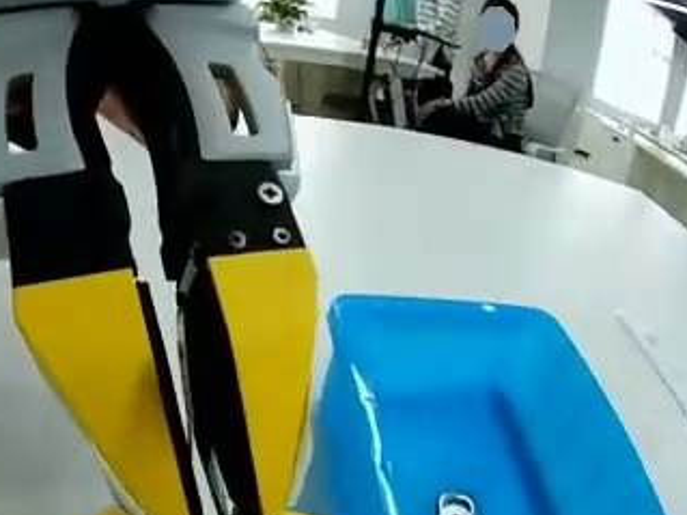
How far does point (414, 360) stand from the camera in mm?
208

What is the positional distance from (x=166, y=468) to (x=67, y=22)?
0.104 metres

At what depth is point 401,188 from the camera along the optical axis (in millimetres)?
464

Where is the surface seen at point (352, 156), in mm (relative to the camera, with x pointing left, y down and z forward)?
(-13, -117, 523)

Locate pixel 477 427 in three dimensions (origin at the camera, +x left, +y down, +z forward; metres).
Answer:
(-0.070, 0.080, 0.208)

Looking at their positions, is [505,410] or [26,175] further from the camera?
[505,410]

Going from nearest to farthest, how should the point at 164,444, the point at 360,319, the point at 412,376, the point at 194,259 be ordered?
the point at 164,444 < the point at 194,259 < the point at 360,319 < the point at 412,376

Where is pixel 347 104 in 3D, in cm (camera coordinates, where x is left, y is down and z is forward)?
(-6.4, -95.0, 274.9)

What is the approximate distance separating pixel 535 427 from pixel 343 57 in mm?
2028

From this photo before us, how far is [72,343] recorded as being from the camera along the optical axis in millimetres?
58

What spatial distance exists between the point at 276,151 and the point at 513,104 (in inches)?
78.38

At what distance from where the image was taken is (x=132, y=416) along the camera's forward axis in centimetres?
5.8

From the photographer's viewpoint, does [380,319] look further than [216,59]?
Yes

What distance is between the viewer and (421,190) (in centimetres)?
47.4

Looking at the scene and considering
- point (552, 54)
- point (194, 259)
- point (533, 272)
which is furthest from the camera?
point (552, 54)

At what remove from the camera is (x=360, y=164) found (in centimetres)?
50.6

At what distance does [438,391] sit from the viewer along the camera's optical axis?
0.718 ft

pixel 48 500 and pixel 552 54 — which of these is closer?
pixel 48 500

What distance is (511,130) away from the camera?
189.7 cm

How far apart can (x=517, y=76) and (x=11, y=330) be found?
2014 mm

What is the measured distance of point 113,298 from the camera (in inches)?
2.49

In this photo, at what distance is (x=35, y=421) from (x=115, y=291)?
0.458 feet

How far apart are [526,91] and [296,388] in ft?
6.748
